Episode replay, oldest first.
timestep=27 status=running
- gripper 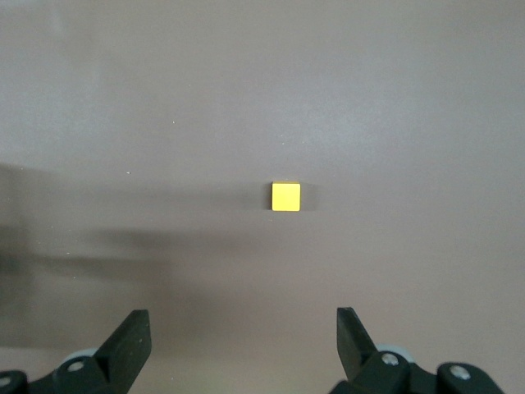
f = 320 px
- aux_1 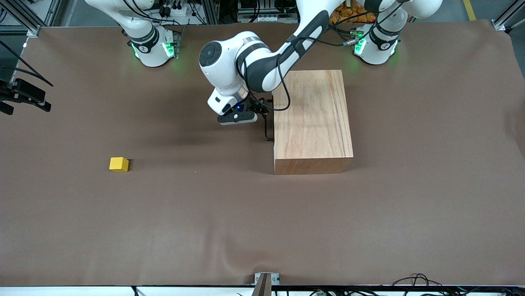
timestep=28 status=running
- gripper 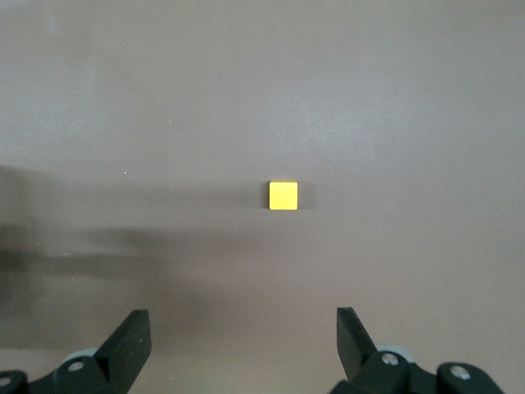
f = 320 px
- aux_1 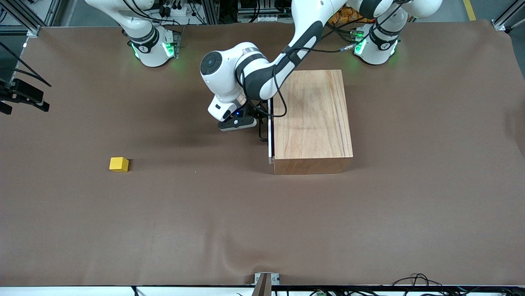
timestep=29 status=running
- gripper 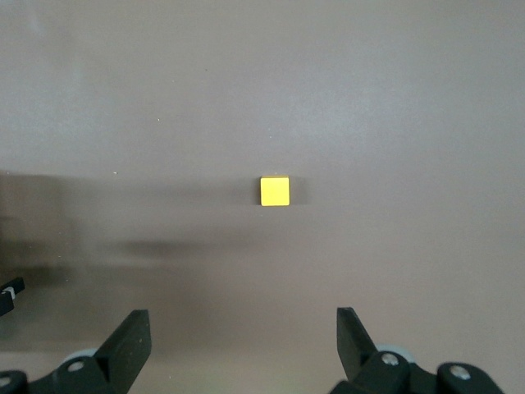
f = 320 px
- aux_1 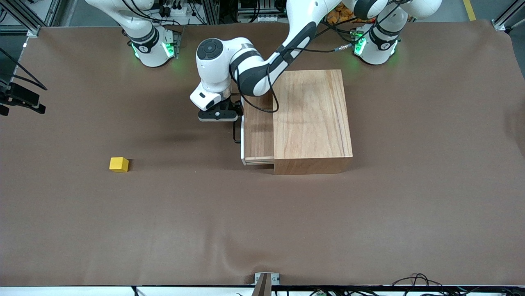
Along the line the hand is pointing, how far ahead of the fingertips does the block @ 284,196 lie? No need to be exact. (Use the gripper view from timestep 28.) About 42 centimetres
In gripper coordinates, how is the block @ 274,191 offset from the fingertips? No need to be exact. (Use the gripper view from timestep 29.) Right: 3 centimetres; up: 2 centimetres; forward: 41 centimetres
